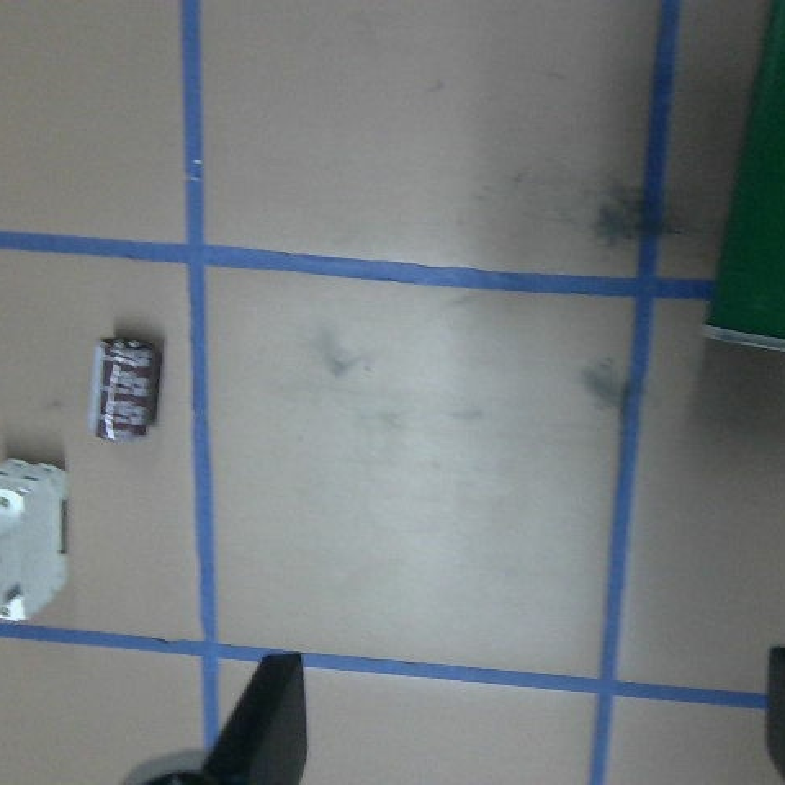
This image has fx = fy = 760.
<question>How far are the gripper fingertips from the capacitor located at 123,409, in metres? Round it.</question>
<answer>about 0.33 meters</answer>
